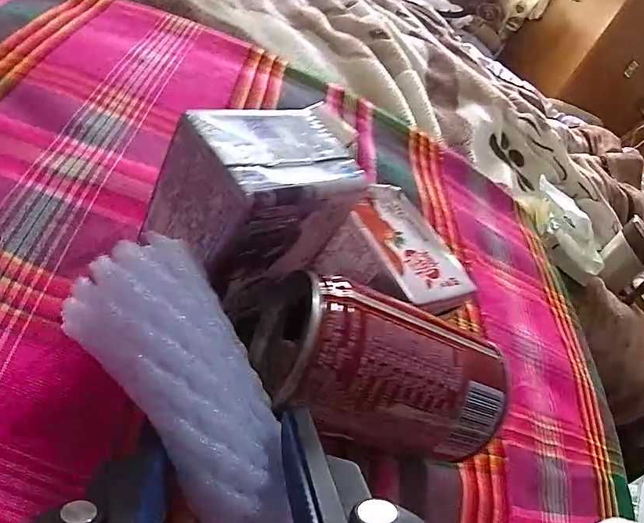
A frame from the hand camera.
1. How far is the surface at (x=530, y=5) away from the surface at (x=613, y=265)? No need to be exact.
approx. 209 cm
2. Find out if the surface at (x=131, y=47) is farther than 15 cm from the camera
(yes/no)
yes
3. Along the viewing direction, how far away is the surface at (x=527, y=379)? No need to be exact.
approx. 26 cm
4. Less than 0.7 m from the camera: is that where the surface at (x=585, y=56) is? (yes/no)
no
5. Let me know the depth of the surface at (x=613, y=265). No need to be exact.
approx. 72 cm
